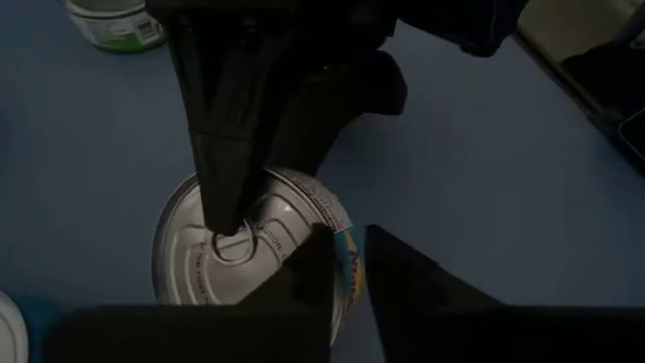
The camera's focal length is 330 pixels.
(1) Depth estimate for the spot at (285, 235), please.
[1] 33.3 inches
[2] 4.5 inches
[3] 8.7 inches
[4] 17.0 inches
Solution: [2] 4.5 inches
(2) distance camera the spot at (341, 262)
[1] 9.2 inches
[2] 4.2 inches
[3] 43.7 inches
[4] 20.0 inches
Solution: [2] 4.2 inches
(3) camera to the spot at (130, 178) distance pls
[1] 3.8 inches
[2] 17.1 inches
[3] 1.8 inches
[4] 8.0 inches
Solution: [4] 8.0 inches
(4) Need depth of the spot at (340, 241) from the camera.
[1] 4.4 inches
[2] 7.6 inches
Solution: [1] 4.4 inches
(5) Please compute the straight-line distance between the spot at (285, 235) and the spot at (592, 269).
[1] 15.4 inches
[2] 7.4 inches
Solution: [2] 7.4 inches
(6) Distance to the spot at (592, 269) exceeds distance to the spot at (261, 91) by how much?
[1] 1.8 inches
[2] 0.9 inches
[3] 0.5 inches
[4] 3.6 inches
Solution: [4] 3.6 inches
